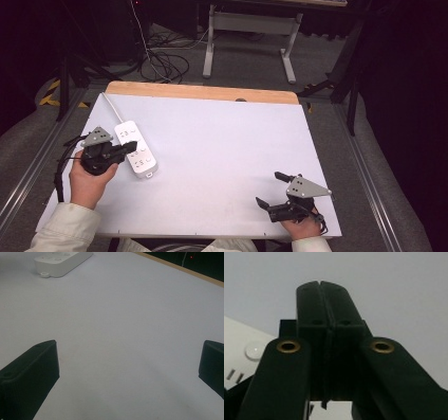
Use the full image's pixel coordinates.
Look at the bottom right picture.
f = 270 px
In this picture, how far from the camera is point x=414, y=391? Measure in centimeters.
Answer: 6.5 centimeters from the camera.
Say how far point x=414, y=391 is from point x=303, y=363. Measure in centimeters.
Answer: Close to 2.7 centimeters.
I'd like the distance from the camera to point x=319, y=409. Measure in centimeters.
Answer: That's 17.0 centimeters.
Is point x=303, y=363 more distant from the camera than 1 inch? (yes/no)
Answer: yes
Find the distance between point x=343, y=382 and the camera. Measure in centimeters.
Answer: 9.2 centimeters, roughly.
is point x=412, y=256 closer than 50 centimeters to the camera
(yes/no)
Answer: yes
